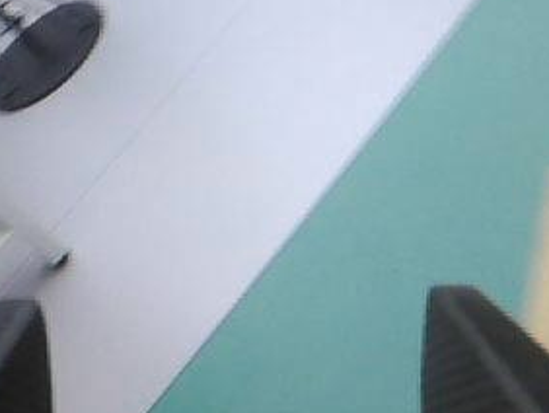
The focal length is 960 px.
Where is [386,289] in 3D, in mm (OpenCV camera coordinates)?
(65, 48, 575)

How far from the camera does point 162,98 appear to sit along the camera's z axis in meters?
2.070

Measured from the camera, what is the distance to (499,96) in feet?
2.050

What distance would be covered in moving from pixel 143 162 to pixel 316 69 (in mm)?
415

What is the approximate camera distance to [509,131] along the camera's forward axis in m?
0.601

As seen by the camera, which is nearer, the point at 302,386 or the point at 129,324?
the point at 302,386

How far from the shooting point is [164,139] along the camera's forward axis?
6.448ft

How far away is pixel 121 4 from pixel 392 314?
6.668 feet

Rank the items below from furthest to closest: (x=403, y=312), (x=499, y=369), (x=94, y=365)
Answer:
(x=94, y=365)
(x=403, y=312)
(x=499, y=369)

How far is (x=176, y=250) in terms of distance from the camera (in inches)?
68.37

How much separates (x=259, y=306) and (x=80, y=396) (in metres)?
1.106

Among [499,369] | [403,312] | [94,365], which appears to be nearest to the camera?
[499,369]

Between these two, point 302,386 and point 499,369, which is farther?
point 302,386

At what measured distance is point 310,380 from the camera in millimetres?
565

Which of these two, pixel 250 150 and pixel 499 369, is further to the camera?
pixel 250 150

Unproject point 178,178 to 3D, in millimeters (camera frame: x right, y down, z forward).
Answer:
(-187, -55, 1862)

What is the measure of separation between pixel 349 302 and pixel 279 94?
1.282 m

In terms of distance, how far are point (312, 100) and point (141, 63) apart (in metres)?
0.606

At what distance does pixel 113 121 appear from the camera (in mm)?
2128

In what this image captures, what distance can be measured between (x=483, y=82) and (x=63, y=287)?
1.357 metres

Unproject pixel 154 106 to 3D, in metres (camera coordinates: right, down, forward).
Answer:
(-0.260, -0.217, 2.068)

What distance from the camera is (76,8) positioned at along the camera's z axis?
261.9cm

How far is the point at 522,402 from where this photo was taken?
0.091 m
